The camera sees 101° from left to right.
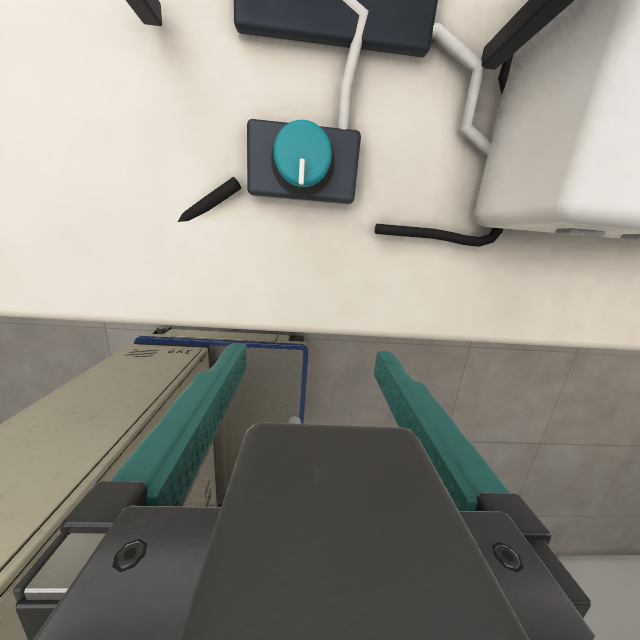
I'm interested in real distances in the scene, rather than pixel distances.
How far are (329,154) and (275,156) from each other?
42 millimetres

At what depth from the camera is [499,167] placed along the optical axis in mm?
230

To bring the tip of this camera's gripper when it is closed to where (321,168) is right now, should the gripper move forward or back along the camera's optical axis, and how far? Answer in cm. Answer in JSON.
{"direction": "forward", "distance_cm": 4.4}

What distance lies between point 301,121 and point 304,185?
4.4cm

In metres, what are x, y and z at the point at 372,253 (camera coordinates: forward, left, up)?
(0.277, -0.055, 0.069)

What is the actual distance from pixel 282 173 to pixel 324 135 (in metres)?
0.043

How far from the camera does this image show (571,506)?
1483 millimetres

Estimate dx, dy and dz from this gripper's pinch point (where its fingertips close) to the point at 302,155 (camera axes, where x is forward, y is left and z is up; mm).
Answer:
(41, 9, 154)

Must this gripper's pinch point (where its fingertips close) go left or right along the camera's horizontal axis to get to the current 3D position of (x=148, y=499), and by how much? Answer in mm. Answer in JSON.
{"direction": "left", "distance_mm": 38}

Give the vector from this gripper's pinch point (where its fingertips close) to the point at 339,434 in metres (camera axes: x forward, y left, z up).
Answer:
(-0.121, -0.008, 0.005)

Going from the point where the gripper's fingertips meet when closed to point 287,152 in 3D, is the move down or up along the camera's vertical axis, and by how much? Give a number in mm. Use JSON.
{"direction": "up", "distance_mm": 155}

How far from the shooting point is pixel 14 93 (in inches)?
8.73

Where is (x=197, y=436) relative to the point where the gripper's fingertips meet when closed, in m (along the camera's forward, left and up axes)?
(-0.076, 0.037, -0.015)

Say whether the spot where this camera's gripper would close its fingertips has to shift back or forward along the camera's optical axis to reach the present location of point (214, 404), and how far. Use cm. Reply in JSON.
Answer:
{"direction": "back", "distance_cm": 6.0}

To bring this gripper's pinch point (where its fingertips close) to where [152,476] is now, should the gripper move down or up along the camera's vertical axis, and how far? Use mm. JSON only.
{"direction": "down", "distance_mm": 17}

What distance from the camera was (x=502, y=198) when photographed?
224 mm

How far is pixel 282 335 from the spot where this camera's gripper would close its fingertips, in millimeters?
866

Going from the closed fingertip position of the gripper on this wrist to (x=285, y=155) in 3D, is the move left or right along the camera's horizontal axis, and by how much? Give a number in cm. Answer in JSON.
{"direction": "left", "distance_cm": 2.2}

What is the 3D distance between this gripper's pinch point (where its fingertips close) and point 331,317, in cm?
13.3

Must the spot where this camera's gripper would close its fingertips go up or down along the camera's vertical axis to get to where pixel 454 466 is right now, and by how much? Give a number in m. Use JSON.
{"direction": "down", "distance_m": 0.021}
